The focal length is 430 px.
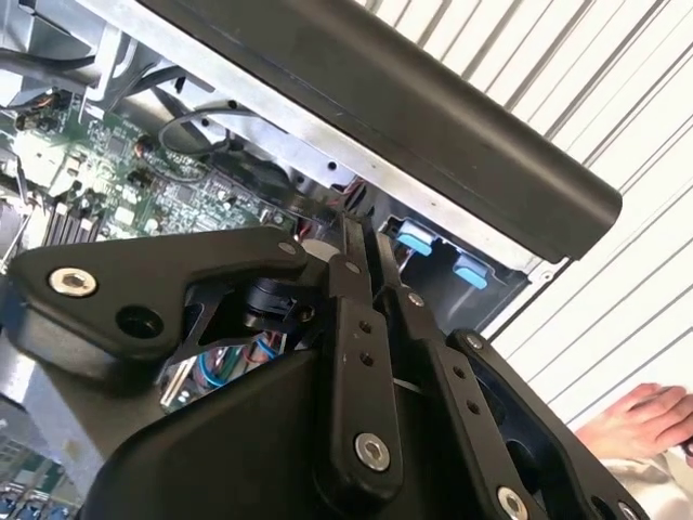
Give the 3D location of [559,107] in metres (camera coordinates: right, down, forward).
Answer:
(0.152, -0.107, 0.303)

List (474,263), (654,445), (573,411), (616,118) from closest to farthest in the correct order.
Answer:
(474,263) → (616,118) → (573,411) → (654,445)

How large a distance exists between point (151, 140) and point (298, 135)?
0.201 m

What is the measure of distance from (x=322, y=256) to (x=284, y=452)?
2.81 inches

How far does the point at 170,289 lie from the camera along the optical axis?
7.9 cm

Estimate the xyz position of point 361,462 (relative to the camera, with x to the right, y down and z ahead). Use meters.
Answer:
(0.002, 0.030, 0.064)

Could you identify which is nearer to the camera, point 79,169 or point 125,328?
point 125,328

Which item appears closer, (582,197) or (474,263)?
(582,197)

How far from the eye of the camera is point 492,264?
19.8cm

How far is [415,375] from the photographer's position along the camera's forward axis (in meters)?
0.100

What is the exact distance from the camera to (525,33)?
281 millimetres

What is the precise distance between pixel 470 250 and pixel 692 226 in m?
0.264

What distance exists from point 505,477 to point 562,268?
132 mm

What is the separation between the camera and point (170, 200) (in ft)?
1.108

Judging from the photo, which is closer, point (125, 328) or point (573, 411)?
point (125, 328)

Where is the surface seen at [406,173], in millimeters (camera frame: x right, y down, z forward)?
(24, -32, 165)

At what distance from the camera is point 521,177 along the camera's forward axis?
16.4 centimetres

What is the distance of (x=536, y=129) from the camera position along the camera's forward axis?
31.0 centimetres

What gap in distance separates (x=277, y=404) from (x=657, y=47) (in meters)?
0.343

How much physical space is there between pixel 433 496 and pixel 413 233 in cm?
13.2

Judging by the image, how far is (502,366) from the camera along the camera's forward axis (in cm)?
11.3

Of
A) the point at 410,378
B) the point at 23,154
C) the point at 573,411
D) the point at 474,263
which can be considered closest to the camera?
the point at 410,378

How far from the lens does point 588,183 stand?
169mm
